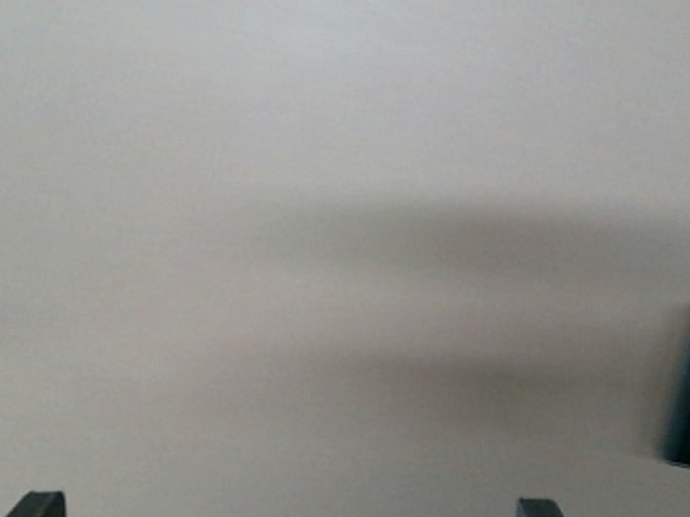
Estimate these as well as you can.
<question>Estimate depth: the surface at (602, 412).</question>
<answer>39.1 centimetres</answer>
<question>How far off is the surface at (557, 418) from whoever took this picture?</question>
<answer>39.4 centimetres</answer>
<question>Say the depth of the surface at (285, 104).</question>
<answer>37.4 centimetres</answer>
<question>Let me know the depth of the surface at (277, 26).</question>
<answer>36.6 centimetres</answer>
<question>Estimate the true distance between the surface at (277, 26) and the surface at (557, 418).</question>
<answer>24.3 centimetres</answer>
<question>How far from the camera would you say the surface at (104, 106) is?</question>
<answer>38.6 centimetres</answer>
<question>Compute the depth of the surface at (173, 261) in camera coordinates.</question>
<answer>40.0 centimetres</answer>
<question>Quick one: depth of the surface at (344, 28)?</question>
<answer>36.3 centimetres</answer>
